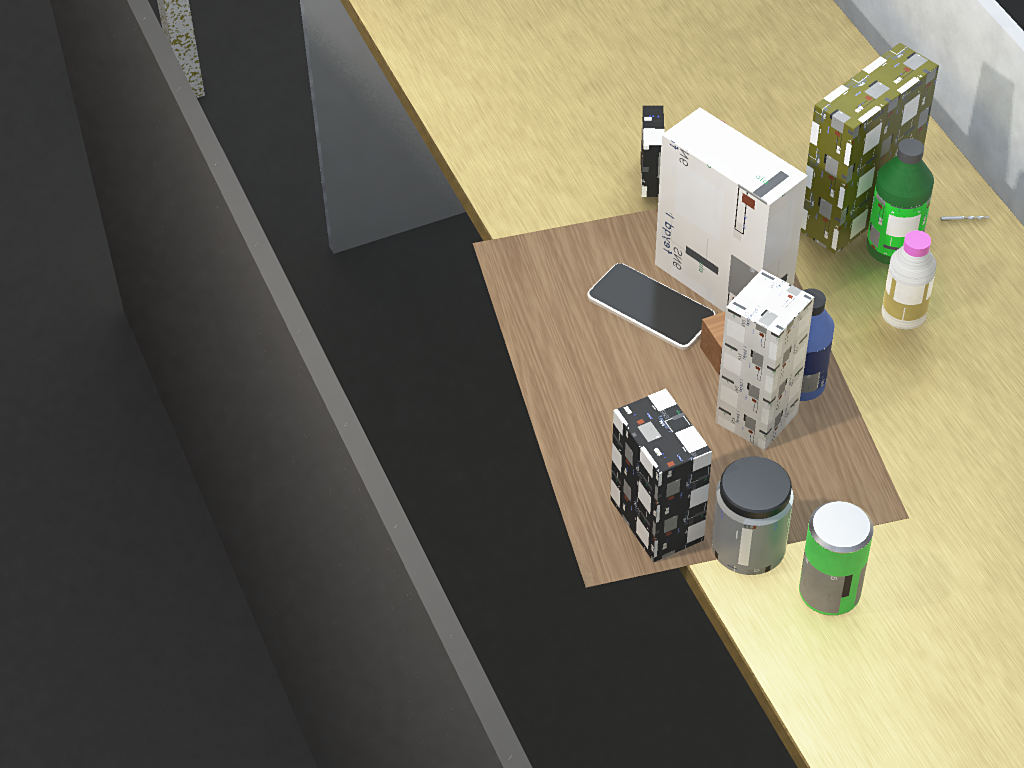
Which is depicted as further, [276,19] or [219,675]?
[276,19]

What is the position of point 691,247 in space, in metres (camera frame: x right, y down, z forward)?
(0.213, -0.162, 2.438)

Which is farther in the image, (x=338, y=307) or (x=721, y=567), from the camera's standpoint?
(x=338, y=307)

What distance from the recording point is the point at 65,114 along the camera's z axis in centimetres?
372.4

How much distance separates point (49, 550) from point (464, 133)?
0.954 meters

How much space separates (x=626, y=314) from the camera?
2454mm

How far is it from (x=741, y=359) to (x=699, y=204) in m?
0.225

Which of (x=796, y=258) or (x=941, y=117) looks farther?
(x=941, y=117)

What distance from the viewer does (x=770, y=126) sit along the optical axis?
2.675 metres

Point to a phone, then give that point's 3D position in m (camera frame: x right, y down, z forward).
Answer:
[650, 305], at (0.166, -0.094, 2.462)

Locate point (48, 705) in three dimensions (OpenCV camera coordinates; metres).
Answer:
(-0.658, 0.456, 2.920)

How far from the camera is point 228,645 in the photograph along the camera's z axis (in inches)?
117.35

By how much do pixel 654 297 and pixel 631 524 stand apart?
0.342 m

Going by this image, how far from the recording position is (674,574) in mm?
3049

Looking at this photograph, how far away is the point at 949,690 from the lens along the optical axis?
6.956ft

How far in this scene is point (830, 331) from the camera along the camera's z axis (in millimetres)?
2304

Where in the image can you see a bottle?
[899, 200]

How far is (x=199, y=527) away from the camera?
3119 mm

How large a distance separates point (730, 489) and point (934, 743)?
12.96 inches
